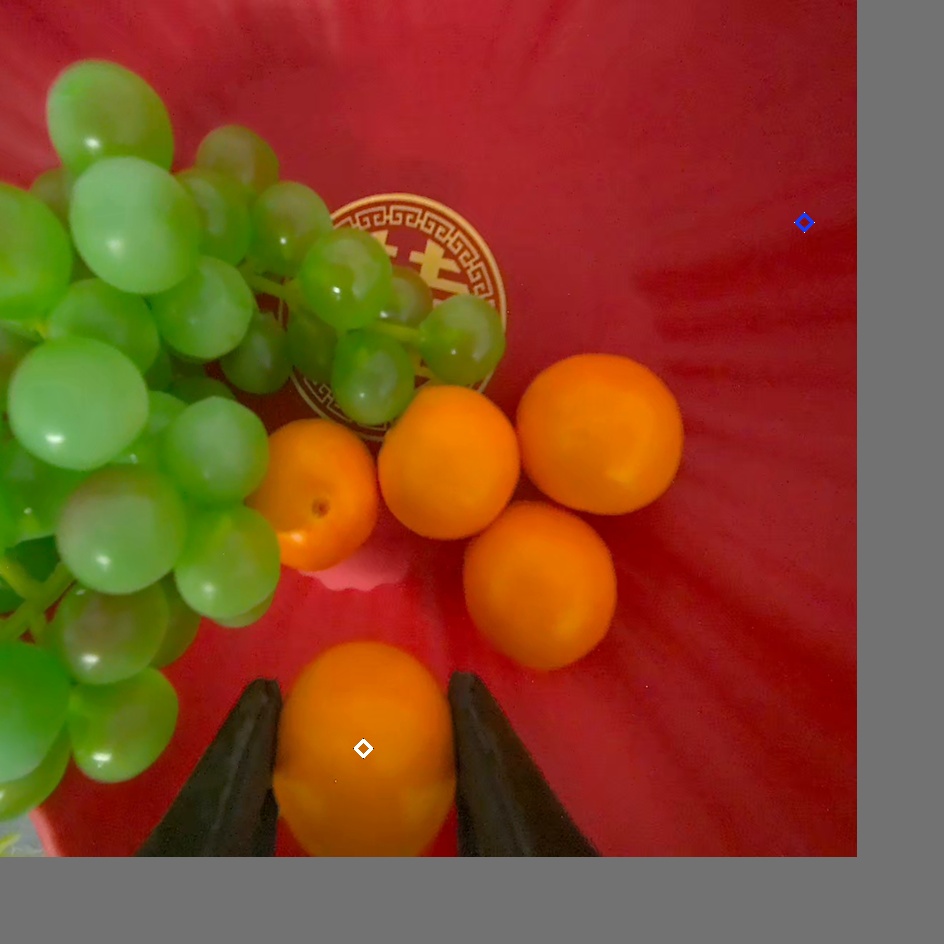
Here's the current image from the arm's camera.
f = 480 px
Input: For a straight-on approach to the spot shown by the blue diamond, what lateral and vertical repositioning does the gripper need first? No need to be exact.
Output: right 3 inches; up 3 inches
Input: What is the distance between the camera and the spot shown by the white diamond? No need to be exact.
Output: 3 inches
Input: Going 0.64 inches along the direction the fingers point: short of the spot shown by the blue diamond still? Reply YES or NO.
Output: YES
